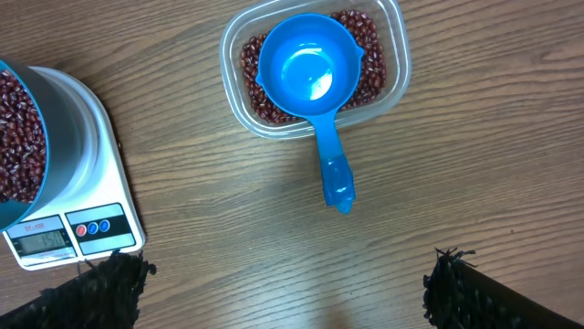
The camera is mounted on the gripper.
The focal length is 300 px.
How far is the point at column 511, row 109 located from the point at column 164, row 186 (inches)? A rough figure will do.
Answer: 16 inches
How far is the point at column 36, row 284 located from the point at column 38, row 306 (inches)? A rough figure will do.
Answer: 17 inches
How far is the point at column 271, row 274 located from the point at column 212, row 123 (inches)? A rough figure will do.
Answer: 8 inches
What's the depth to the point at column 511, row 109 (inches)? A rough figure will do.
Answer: 13 inches
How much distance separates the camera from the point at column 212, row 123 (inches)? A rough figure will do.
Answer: 13 inches
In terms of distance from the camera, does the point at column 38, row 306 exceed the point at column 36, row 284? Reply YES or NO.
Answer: NO
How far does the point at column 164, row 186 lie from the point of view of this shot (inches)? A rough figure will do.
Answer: 14 inches
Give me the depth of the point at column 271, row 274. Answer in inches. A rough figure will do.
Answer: 14 inches
